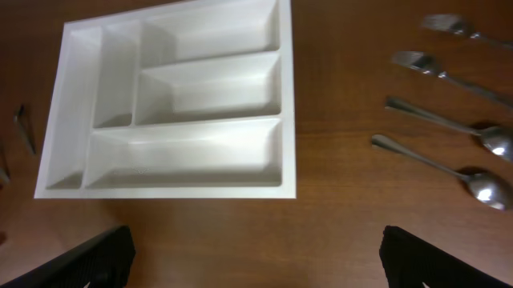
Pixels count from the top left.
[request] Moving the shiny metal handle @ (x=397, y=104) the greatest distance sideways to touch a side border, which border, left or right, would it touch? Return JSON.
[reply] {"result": "left"}
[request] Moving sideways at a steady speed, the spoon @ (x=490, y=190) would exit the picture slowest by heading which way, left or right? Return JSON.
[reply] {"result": "left"}
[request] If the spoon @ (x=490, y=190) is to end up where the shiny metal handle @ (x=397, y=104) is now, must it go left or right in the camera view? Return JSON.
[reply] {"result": "left"}
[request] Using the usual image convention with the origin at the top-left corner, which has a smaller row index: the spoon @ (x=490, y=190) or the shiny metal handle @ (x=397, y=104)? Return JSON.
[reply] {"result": "the shiny metal handle"}
